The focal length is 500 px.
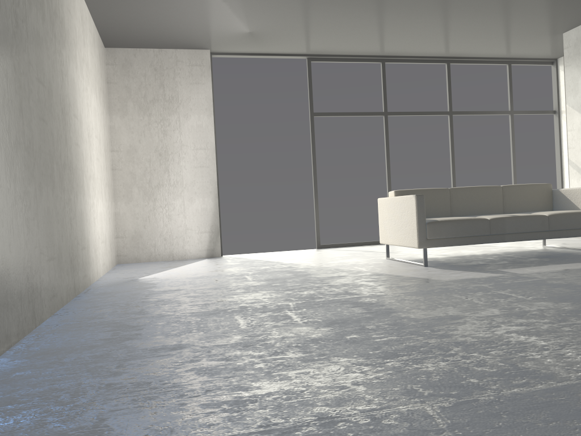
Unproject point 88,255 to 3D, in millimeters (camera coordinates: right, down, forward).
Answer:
(-1617, 298, 4033)

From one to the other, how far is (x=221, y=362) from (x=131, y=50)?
5049mm

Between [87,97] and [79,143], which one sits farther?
[87,97]

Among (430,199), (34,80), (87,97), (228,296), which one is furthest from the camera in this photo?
(430,199)

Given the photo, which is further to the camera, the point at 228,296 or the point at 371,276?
the point at 371,276

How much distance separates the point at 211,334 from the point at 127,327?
488mm

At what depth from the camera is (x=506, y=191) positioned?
4.92 metres

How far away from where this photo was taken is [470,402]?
4.20ft

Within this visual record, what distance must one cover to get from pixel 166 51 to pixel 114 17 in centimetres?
104

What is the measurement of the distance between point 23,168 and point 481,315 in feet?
7.37

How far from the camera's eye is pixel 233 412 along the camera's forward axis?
130 centimetres

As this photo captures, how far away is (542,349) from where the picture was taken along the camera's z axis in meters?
1.69

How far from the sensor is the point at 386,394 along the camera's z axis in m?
1.37

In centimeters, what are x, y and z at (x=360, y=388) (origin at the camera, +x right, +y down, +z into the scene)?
(20, 48, 142)

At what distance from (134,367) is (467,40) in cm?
591

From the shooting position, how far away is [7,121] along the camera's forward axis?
7.28 ft

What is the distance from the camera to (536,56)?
279 inches

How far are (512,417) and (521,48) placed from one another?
261 inches

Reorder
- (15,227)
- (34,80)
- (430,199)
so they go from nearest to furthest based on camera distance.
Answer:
1. (15,227)
2. (34,80)
3. (430,199)

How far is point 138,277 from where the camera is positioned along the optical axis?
4.42 m

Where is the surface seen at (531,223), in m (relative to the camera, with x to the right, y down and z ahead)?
(2.05, 0.05, 4.28)

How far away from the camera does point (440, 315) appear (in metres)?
2.30

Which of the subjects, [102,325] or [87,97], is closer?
[102,325]
